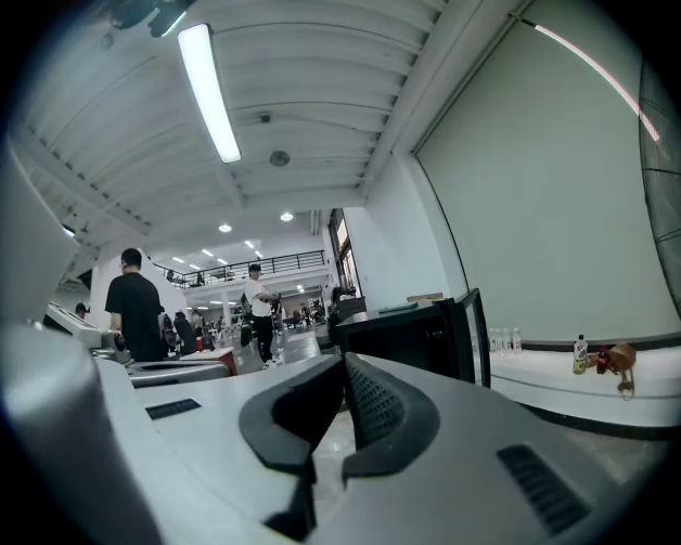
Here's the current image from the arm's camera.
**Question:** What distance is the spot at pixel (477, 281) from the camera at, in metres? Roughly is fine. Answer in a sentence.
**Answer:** The z-distance from the camera to the spot at pixel (477, 281) is 1.27 m.

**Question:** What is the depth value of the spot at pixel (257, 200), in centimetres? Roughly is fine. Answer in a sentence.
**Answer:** From the lens, the spot at pixel (257, 200) is about 245 cm away.

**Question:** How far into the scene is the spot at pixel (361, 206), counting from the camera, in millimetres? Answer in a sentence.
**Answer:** From where the picture was taken, the spot at pixel (361, 206) is about 2955 mm away.

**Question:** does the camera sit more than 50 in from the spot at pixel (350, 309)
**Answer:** yes

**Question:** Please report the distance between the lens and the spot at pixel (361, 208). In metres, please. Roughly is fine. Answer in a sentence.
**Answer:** The estimated depth of the spot at pixel (361, 208) from the camera is 3.12 m.

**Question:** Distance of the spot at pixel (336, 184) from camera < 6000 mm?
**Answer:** yes

